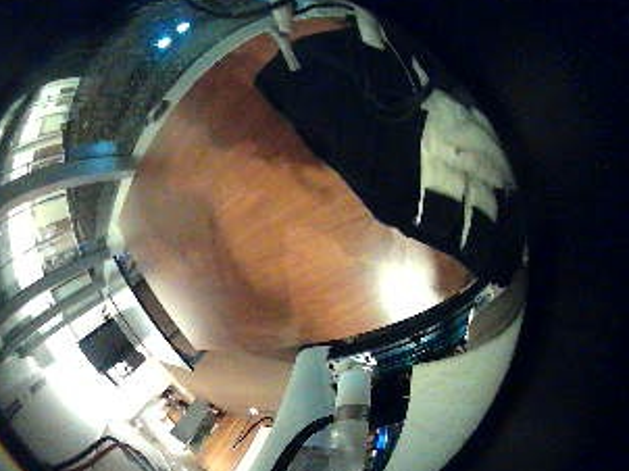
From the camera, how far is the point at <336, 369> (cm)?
36.4 cm

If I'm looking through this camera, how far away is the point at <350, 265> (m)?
0.256 m

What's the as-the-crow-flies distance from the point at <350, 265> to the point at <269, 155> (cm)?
20.9 cm

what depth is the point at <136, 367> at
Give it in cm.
156.4 cm

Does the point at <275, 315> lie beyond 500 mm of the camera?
no

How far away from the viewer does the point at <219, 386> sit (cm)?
181.1 cm

